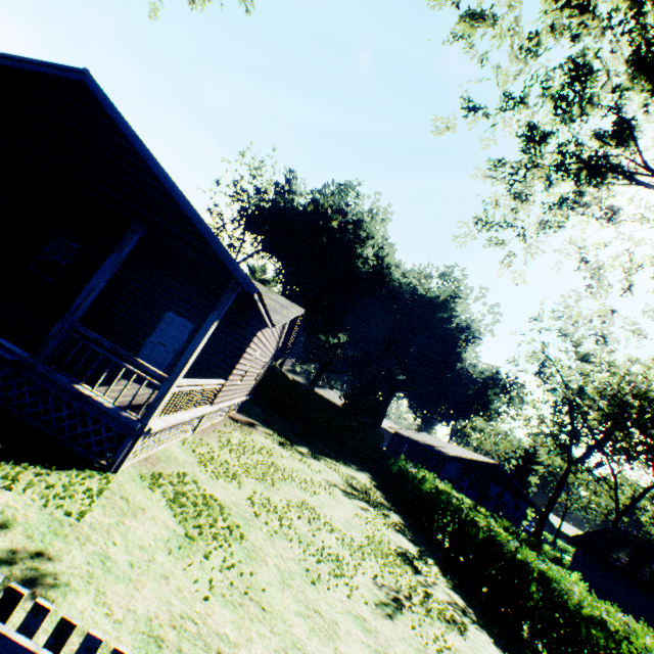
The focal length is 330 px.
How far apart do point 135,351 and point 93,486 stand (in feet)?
21.9

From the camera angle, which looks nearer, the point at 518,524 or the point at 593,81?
the point at 593,81

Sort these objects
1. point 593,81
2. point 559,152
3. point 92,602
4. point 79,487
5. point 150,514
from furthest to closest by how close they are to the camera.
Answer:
point 559,152 > point 593,81 > point 150,514 > point 79,487 > point 92,602

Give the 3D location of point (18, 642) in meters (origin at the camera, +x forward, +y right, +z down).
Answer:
(2.02, -1.90, 1.95)

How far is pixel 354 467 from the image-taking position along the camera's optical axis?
953 inches

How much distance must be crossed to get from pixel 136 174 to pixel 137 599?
7.81m

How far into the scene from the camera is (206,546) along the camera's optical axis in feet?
19.2

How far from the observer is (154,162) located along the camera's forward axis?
6.88m

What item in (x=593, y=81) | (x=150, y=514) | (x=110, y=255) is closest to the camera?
(x=150, y=514)

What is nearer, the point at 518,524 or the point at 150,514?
the point at 150,514

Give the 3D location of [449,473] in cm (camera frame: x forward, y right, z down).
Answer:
(3566, 1332, 1599)

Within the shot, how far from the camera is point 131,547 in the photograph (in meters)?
4.86

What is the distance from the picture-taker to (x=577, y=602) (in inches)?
342

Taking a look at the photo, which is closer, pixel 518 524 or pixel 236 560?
pixel 236 560

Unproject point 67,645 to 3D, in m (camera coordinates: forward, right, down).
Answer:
(3.21, -2.55, 3.13)

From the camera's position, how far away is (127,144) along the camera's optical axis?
7438 mm

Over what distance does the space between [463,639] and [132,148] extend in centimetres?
1400

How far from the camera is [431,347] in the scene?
3697cm

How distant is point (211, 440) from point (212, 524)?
542 centimetres

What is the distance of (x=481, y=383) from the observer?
37.9 meters

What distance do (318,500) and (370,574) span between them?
12.5 ft

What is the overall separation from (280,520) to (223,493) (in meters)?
1.66

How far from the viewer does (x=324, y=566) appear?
24.8 feet
